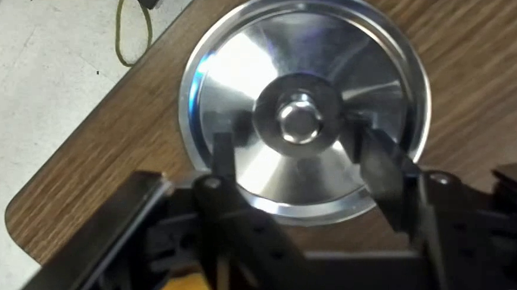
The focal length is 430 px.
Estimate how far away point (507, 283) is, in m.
0.077
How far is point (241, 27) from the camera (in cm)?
17.1
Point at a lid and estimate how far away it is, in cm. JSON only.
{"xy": [305, 60], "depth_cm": 17.1}
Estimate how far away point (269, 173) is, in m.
0.183
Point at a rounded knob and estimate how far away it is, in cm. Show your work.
Position in the image: (300, 117)
Edge pixels: (286, 101), (311, 141)
Size in the image = sqrt((311 - 286)^2 + (141 - 101)^2) = 47 px
Real size ≈ 1.9 cm
Depth = focal length * real size / size in the image = 430 * 1.9 / 47 = 17.4 cm
